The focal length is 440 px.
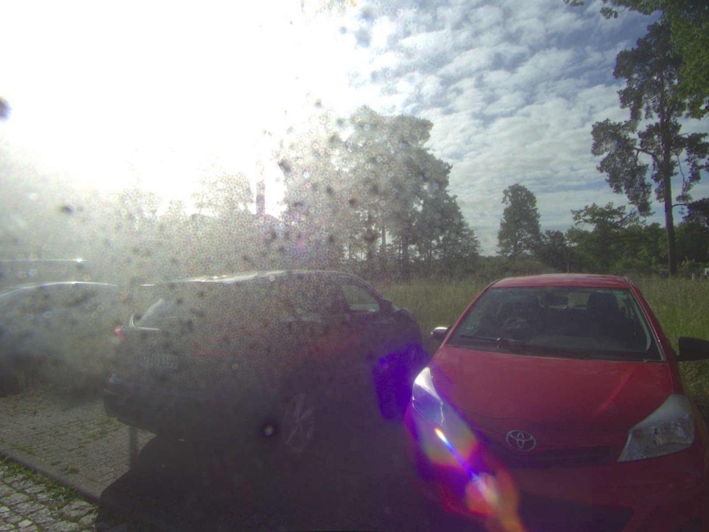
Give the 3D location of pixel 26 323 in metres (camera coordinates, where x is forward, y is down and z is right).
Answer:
(7.32, 0.97, -5.73)

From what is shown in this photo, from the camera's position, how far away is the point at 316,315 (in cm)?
389

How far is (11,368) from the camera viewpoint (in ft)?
23.6

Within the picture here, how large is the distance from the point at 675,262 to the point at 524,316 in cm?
3923

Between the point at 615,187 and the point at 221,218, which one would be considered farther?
the point at 221,218

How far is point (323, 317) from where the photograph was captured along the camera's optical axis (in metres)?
4.12

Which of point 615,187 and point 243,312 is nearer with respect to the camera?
point 243,312

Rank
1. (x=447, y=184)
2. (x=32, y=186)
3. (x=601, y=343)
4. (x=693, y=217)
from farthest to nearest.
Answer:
1. (x=447, y=184)
2. (x=693, y=217)
3. (x=32, y=186)
4. (x=601, y=343)

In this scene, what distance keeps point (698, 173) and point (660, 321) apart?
43.4 metres

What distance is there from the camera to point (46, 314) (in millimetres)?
7605

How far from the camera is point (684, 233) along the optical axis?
3556 centimetres

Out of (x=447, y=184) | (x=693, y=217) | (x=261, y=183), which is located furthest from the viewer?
(x=447, y=184)

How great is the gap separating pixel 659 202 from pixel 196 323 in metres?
46.0

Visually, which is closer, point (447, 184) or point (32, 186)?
point (32, 186)

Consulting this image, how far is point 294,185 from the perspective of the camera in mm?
49045

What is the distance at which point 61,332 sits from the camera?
780cm

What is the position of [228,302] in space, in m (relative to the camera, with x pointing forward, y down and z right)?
(3.97, 0.32, -1.17)

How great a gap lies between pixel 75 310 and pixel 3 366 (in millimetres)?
1427

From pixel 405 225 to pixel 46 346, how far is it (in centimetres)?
4416

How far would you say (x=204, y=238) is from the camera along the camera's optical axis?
70112 mm

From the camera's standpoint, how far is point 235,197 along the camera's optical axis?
6648 cm

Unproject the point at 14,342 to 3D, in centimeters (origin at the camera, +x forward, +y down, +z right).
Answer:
(713, 126, -581)

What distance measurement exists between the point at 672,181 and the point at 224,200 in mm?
55997
